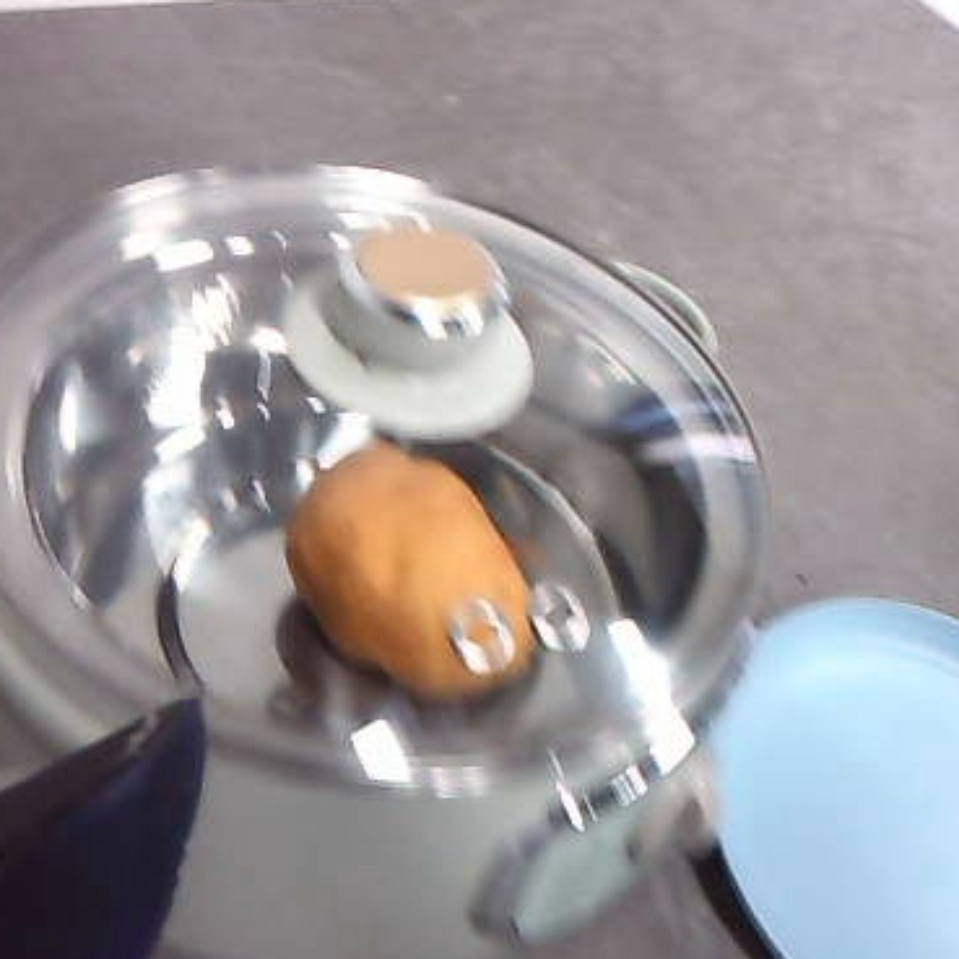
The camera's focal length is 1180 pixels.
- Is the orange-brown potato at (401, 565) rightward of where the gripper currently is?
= No
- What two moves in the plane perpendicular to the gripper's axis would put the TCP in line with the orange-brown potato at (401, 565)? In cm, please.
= left 6.3, down 7.7
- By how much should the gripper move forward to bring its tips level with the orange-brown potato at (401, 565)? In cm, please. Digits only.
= 21.9
